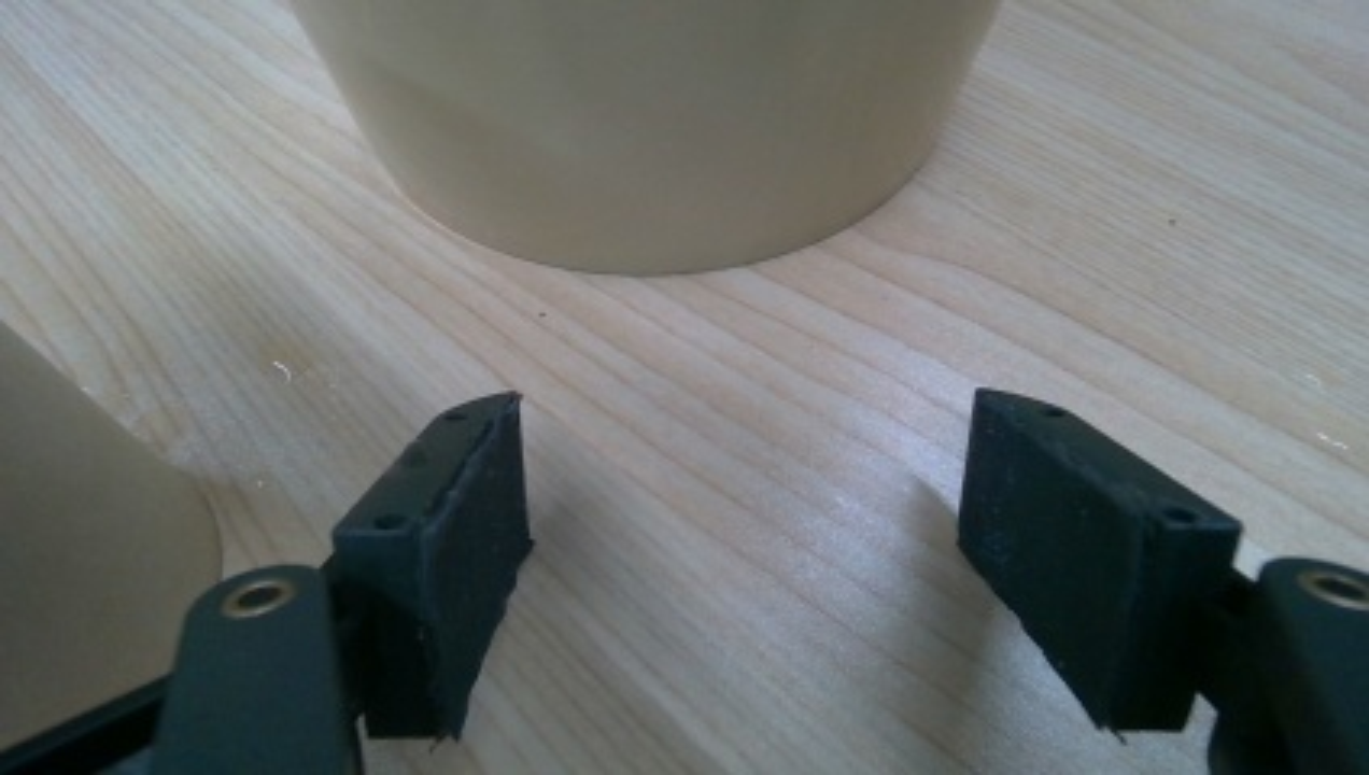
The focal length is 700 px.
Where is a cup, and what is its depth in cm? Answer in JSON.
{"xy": [624, 137], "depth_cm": 10.4}
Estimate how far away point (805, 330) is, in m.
0.124
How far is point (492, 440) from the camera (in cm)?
7.7
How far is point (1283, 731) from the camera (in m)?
0.052
